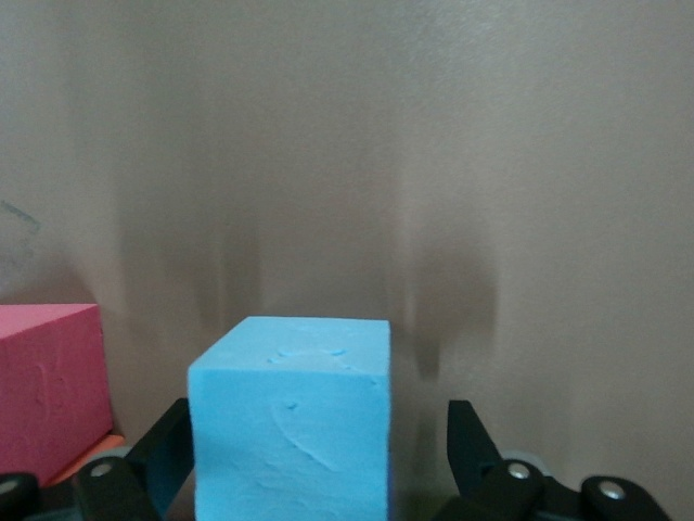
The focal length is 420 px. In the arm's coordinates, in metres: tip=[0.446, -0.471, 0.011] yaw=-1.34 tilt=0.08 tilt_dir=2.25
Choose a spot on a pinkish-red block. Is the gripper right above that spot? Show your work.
Pinkish-red block: at (54, 388)
Going straight down, the gripper lands at: (324, 424)
Gap right in the picture ≈ -0.103 m
Gap up in the picture ≈ 0.017 m
Picture right, in the arm's axes = (cos(yaw), sin(yaw)) = (cos(-1.34), sin(-1.34)) = (0.229, -0.973)
Picture up, in the arm's axes = (-sin(yaw), cos(yaw)) = (0.973, 0.229)
Move = gap right × picture right + gap up × picture up = -0.103 × (0.229, -0.973) + 0.017 × (0.973, 0.229) = (-0.007, 0.104) m
Target = tip + move = (0.446, -0.471) + (-0.007, 0.104) = (0.439, -0.367) m
Length of the move = √((-0.007)² + 0.104²) = 0.104 m
Lined up (within 0.02 m)? 0.104 ≥ 0.02, so no
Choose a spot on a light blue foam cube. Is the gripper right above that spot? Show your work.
Light blue foam cube: at (290, 393)
Going straight down, the gripper lands at: (324, 424)
Gap right in the picture ≈ -0.002 m
Gap up in the picture ≈ 0.033 m
Picture right, in the arm's axes = (cos(yaw), sin(yaw)) = (cos(-1.34), sin(-1.34)) = (0.229, -0.973)
Picture up, in the arm's axes = (-sin(yaw), cos(yaw)) = (0.973, 0.229)
Move = gap right × picture right + gap up × picture up = -0.002 × (0.229, -0.973) + 0.033 × (0.973, 0.229) = (0.032, 0.010) m
Target = tip + move = (0.446, -0.471) + (0.032, 0.010) = (0.478, -0.461) m
Length of the move = √(0.032² + 0.010²) = 0.034 m
Lined up (within 0.02 m)? 0.034 ≥ 0.02, so no
